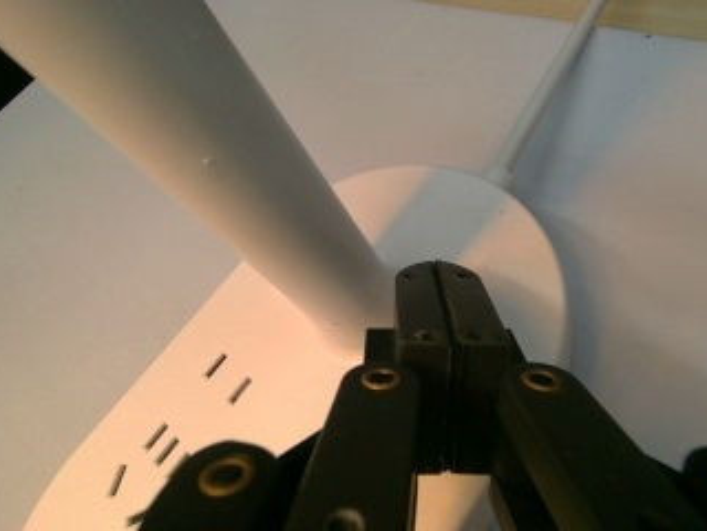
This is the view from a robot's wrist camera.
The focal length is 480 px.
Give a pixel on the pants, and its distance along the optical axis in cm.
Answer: Not in view.
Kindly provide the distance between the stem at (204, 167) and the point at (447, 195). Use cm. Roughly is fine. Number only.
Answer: 8
